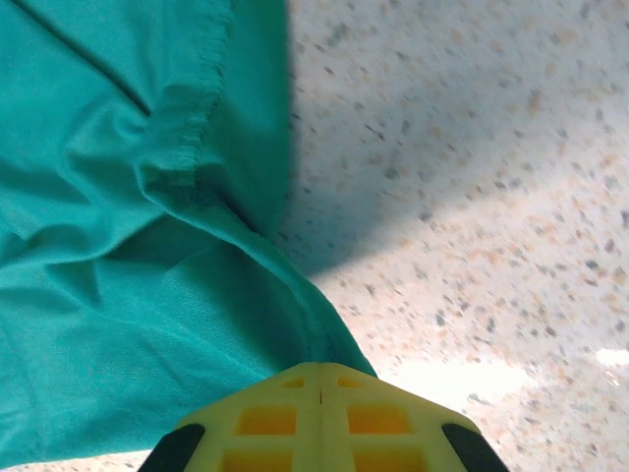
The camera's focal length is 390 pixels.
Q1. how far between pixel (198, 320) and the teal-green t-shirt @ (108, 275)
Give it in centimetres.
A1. 4.5

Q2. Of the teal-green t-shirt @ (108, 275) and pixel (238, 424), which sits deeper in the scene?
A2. teal-green t-shirt @ (108, 275)

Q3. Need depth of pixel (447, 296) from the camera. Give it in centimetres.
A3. 12.8

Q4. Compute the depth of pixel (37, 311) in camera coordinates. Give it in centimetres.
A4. 15.7

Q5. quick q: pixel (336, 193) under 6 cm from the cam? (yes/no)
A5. no

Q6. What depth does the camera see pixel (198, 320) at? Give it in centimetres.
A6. 11.8

